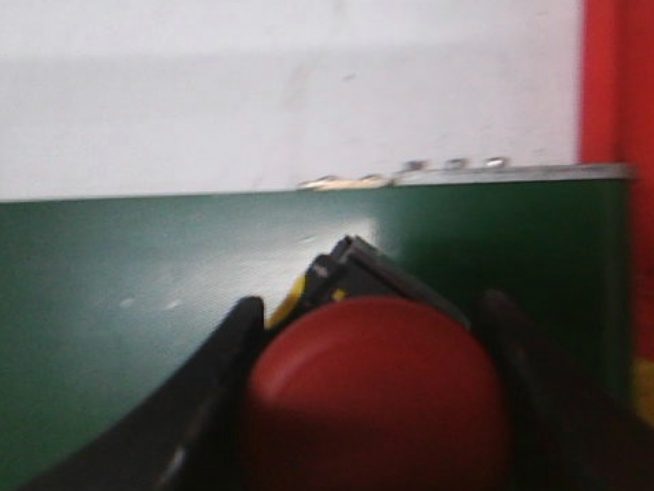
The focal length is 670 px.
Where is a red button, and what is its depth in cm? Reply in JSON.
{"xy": [373, 406], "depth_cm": 8.3}
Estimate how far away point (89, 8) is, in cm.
32.4
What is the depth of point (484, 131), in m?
0.297
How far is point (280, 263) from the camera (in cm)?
22.7
